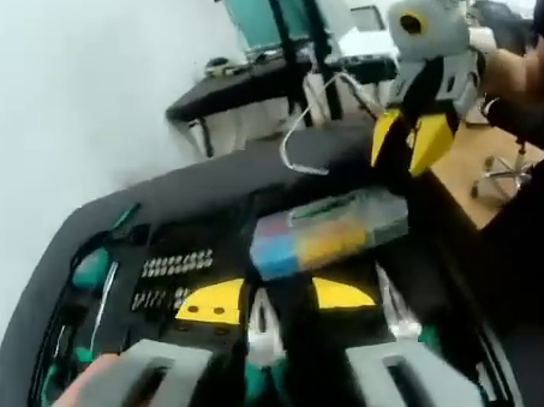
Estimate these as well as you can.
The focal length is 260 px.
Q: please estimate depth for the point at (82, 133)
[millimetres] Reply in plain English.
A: The z-distance from the camera to the point at (82, 133) is 555mm.
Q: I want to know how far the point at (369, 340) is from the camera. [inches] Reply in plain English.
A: From the lens, the point at (369, 340) is about 2.5in away.
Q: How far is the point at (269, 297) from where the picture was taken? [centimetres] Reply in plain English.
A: Relative to the camera, the point at (269, 297) sits at a depth of 16.5cm.
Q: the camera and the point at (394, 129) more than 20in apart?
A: no
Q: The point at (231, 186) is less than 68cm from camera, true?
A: yes
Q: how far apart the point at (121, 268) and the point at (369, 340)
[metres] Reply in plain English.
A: As the crow flies, the point at (121, 268) to the point at (369, 340) is 0.248m.
